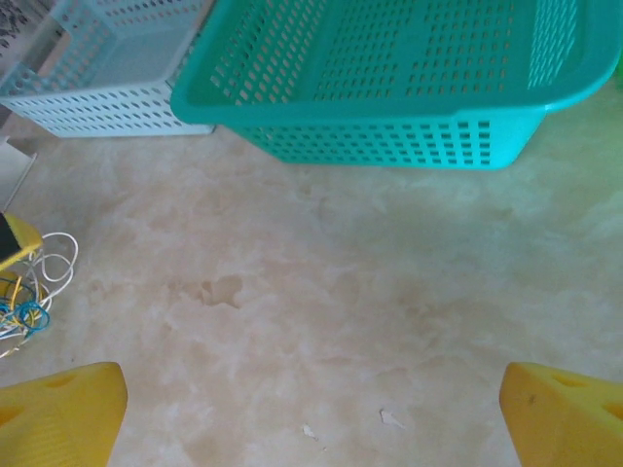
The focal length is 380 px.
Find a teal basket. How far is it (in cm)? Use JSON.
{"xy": [389, 78], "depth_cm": 34.2}
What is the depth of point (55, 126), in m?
0.479
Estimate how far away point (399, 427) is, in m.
0.225
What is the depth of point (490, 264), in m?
0.247
